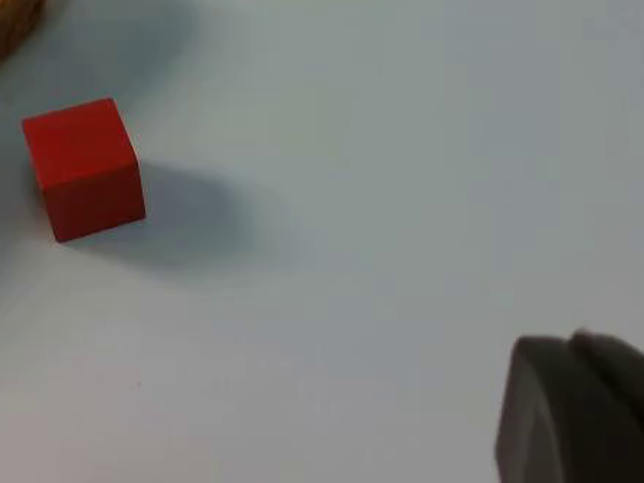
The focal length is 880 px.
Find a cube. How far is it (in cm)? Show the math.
Location: (83, 156)
Edges: (68, 108), (104, 229)
Span in pixels = √((104 - 68)² + (229 - 108)²) = 126 px
Real span ≈ 6.5 cm
Depth = focal length × real span / span in pixels = 880 × 6.5 / 126 = 45.4 cm
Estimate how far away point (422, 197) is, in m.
0.480
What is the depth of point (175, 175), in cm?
49.1
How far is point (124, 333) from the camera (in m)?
0.427
